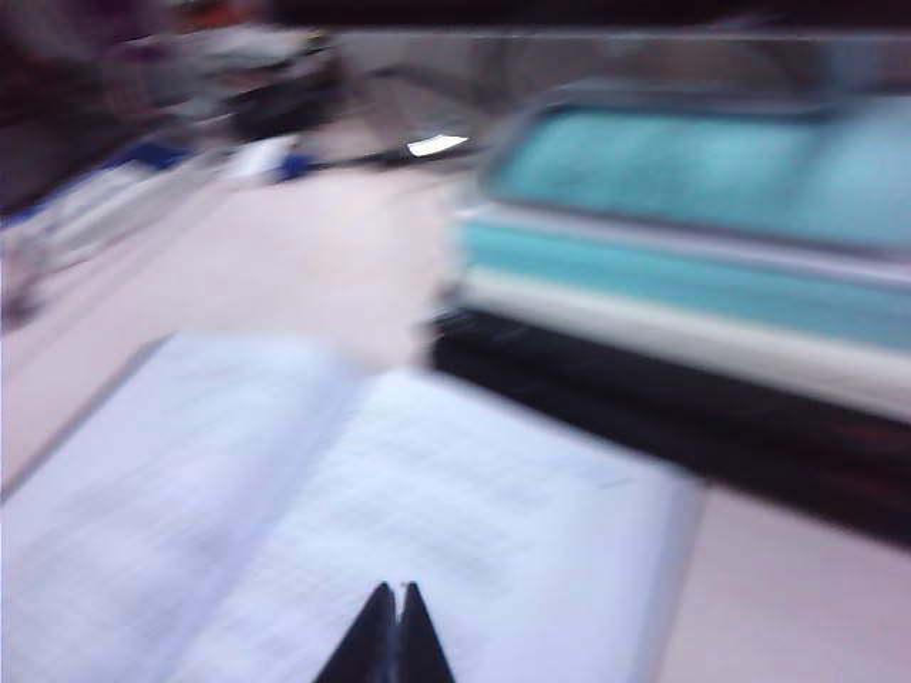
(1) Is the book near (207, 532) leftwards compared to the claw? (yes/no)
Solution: yes
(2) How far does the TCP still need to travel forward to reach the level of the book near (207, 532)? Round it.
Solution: 18 cm
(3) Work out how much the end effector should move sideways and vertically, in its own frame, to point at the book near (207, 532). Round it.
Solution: left: 13 cm; down: 19 cm
